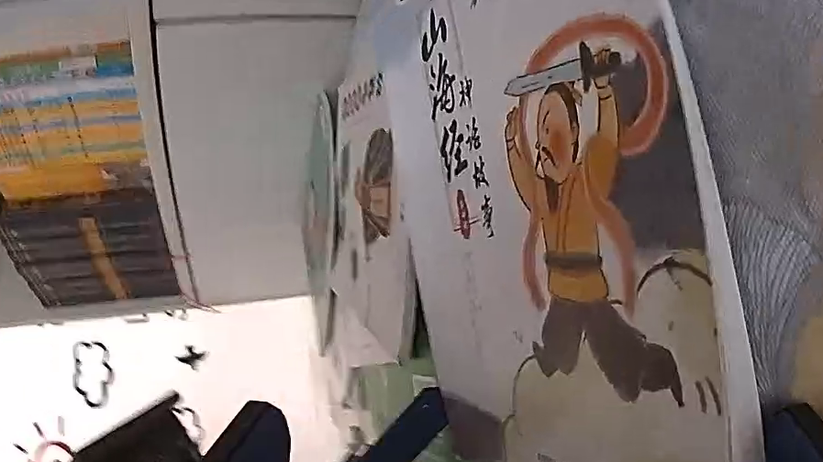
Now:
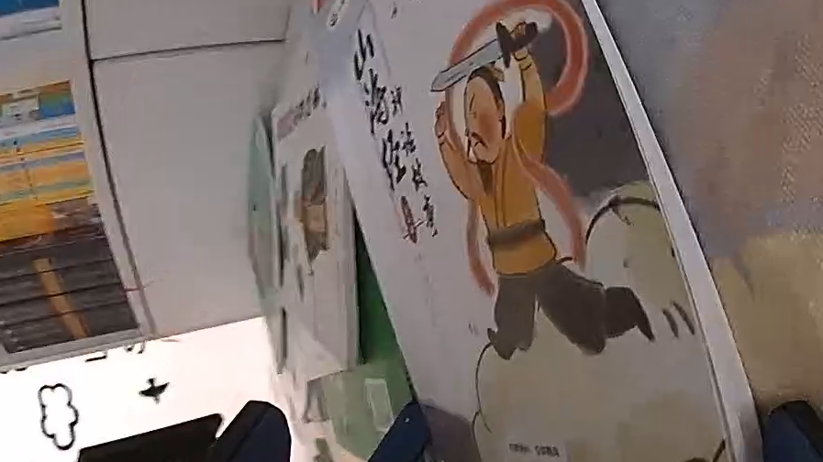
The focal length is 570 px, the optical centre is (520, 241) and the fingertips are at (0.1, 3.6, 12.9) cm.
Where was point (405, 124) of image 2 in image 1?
[472, 119]
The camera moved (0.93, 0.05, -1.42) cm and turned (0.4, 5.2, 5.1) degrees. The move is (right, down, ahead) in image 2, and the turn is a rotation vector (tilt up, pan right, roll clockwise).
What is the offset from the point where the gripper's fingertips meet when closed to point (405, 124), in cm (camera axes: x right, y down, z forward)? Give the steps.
Match in image 1: (472, 119)
Lens distortion: too large to triangulate
Estimated depth ≈ 18.7 cm
Right of the camera = (x - centre x) × depth / focal length = (405 - 520) × 18.7 / 570 = -3.8 cm
Down from the camera = (y - centre y) × depth / focal length = (124 - 241) × 18.7 / 570 = -3.8 cm
From the fingertips = (right, down, depth) - fingertips = (-3.8, -3.8, 18.7) - (0.1, 3.6, 12.9) = (-3.9, -7.4, 5.8) cm
Is that point where the fingertips would close? no
